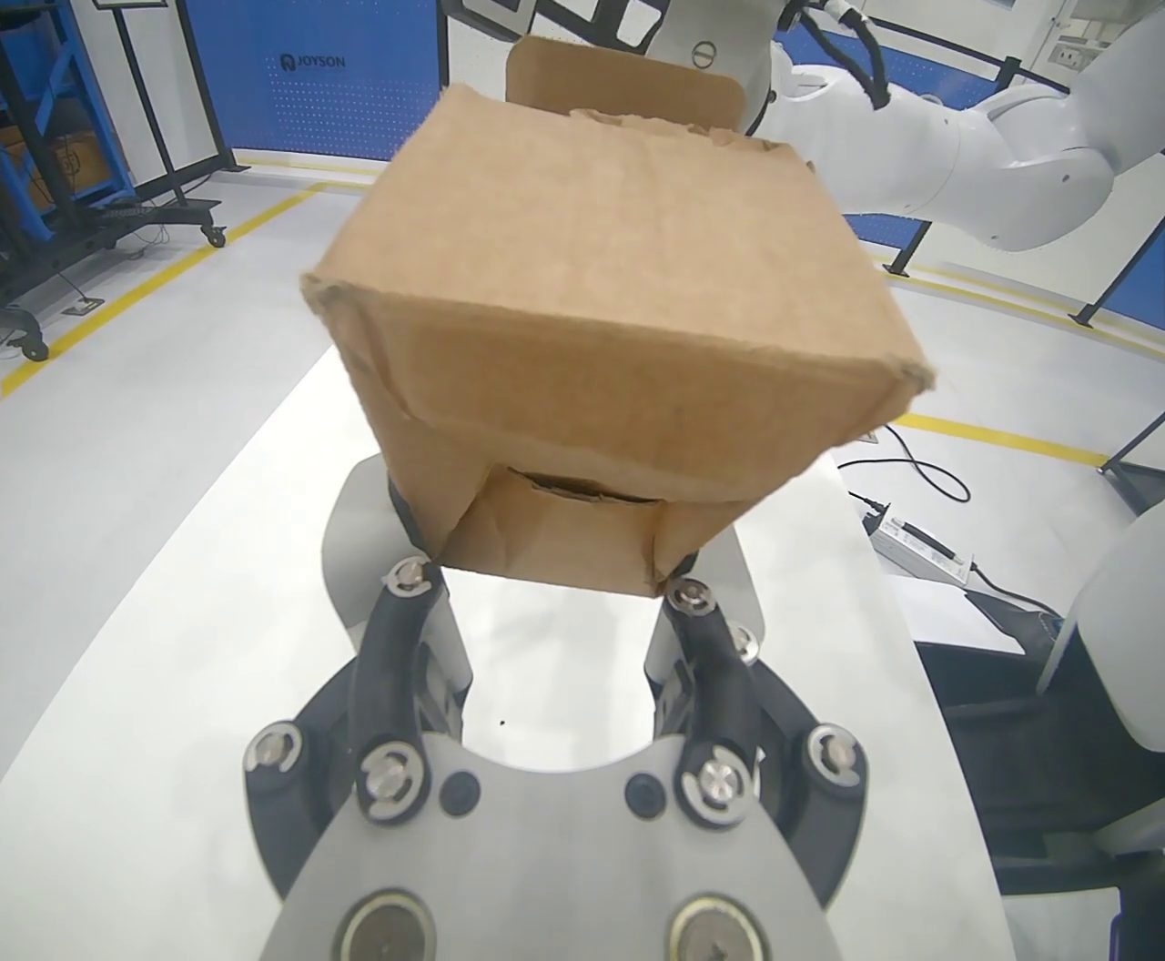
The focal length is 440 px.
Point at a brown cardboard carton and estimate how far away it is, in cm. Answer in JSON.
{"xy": [596, 331], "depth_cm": 5.3}
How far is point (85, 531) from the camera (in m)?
0.926
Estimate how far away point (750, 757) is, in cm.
6.4
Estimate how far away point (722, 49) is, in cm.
14.3
